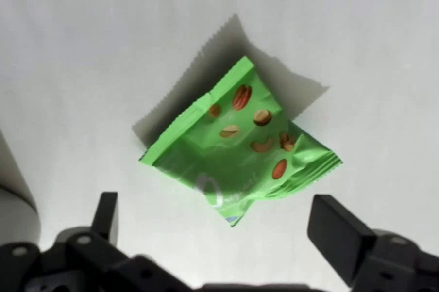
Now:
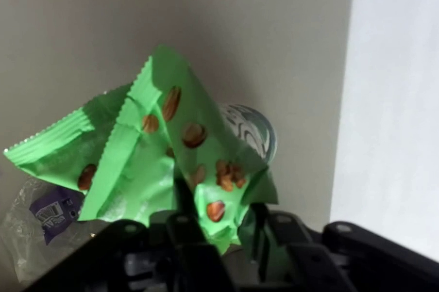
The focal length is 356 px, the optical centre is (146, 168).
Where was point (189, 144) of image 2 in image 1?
moved
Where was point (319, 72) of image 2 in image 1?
out of view
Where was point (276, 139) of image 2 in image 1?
out of view
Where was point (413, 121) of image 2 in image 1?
out of view
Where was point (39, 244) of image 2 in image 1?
out of view
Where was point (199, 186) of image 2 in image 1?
moved
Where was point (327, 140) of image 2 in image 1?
out of view
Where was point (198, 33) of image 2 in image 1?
out of view
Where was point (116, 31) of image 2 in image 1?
out of view
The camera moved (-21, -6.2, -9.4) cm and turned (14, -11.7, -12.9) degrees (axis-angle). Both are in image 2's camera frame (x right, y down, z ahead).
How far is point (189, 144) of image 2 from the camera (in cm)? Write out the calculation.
Same point in image 1: it moved, so can't triangulate
Depth by eye ~ 15.6 cm
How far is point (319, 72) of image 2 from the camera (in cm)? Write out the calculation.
Same point in image 1: out of view, so can't triangulate
Depth by eye ~ 28.0 cm
